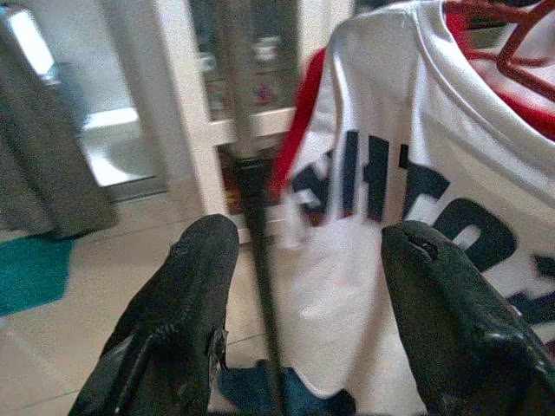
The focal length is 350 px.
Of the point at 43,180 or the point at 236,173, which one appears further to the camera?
the point at 43,180

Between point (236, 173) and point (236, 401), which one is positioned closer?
point (236, 173)

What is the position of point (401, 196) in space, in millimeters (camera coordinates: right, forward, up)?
(119, 345, 12)

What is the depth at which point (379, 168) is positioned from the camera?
1.144 feet

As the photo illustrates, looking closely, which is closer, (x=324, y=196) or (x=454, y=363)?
(x=454, y=363)

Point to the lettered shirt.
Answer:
(408,198)

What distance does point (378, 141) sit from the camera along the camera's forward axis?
0.334 meters

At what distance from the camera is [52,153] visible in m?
0.983

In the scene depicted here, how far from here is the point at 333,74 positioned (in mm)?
333

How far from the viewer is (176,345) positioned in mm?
60

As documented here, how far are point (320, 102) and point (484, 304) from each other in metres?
0.314

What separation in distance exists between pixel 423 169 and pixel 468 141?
4.5 centimetres

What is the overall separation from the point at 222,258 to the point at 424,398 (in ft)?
0.171

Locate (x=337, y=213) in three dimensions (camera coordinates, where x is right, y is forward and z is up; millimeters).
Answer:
(65, 401, -6)

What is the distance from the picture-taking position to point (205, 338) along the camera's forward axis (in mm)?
67

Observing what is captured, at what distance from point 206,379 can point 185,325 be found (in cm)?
1.6

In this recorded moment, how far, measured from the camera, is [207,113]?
85.4 centimetres

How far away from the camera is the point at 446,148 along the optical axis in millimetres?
279
